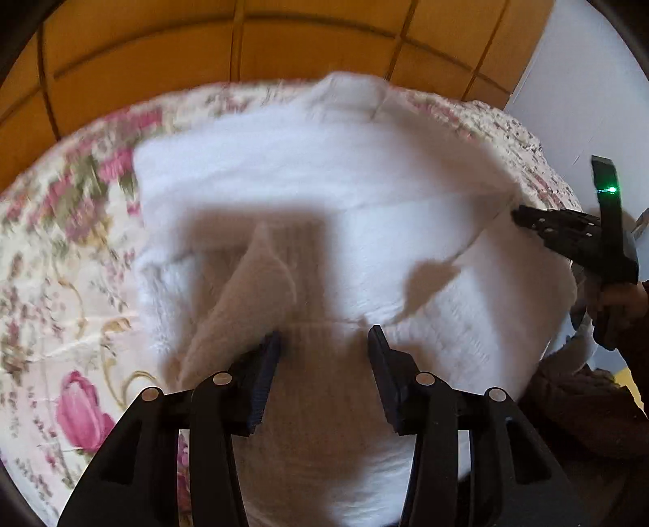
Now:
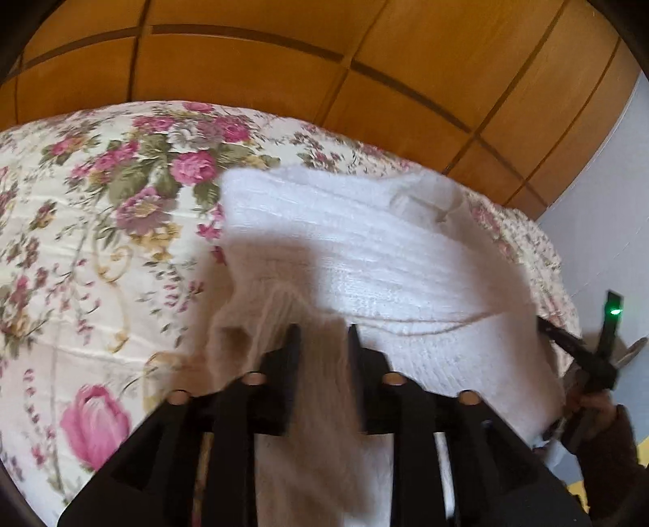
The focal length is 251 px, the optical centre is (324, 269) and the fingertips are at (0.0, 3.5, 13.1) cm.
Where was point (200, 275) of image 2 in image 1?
[131, 245]
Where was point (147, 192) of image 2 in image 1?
[83, 202]
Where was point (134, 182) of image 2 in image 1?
[73, 200]
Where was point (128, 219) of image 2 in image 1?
[73, 230]
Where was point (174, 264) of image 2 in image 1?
[111, 246]
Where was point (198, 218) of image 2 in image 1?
[126, 202]
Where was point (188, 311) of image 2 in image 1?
[124, 278]
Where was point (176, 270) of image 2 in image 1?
[113, 251]
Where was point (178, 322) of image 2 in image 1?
[118, 291]
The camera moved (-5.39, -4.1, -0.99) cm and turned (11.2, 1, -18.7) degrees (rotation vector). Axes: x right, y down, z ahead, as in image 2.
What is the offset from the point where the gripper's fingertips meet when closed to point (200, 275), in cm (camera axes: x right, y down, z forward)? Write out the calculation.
Match in image 1: (131, 245)
Lens distortion: too large to triangulate
Estimated depth: about 16.3 cm
Right of the camera: about -8.8 cm
Down from the camera: about 0.5 cm
Offset = (right, down, depth) - fingertips = (-8.8, 0.5, 16.3) - (0.0, 3.5, 13.1) = (-8.8, -3.0, 3.2) cm
Between the fingers? no
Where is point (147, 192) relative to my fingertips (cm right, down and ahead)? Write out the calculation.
Match in image 1: (83, 202)
Lens distortion: too large to triangulate
Estimated depth: about 18.1 cm
Right of the camera: about -16.5 cm
Down from the camera: about -7.1 cm
Offset = (right, down, depth) - fingertips = (-16.5, -7.1, 18.1) - (0.0, 3.5, 13.1) = (-16.5, -10.6, 5.0) cm
Between the fingers? no
